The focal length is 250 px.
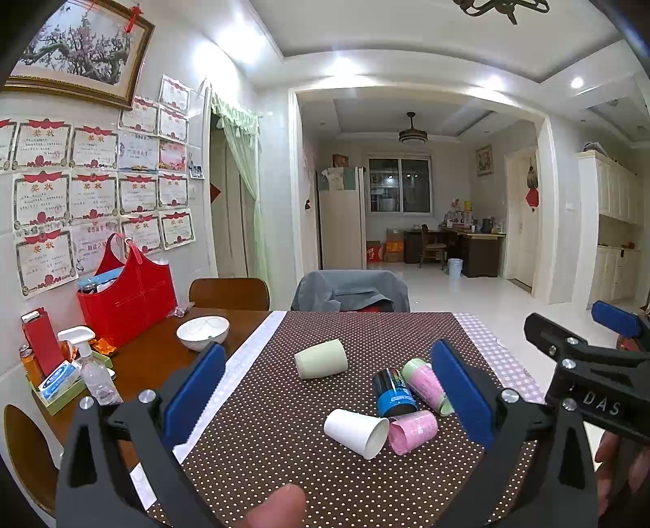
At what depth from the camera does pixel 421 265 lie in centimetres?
434.5

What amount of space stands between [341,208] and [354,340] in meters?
3.39

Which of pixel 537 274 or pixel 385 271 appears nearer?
pixel 385 271

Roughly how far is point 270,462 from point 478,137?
204.04 inches

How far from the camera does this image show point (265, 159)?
2.30m

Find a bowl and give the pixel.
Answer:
(203, 332)

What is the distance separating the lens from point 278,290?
260.5 cm

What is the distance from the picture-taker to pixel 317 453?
327mm

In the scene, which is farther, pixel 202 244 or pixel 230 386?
pixel 202 244

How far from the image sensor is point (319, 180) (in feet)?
12.49

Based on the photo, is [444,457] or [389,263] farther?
[389,263]

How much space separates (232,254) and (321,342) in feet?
6.54

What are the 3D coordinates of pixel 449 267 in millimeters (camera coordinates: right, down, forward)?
(1966, -69, 3660)

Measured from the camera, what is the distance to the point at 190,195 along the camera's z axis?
1309mm

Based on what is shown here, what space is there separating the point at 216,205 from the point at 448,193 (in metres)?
4.43

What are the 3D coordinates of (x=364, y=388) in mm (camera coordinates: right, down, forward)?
(80, 248, 484)

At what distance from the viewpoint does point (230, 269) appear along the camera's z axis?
7.992 feet

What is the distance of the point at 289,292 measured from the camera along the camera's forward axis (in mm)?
2623
